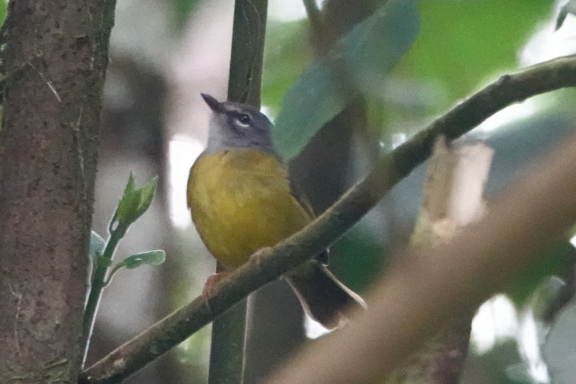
Looking at the bird, how wide is it (millimetres)? -> 53
At what distance from the camera does the bird appear (millimetres)? -> 519
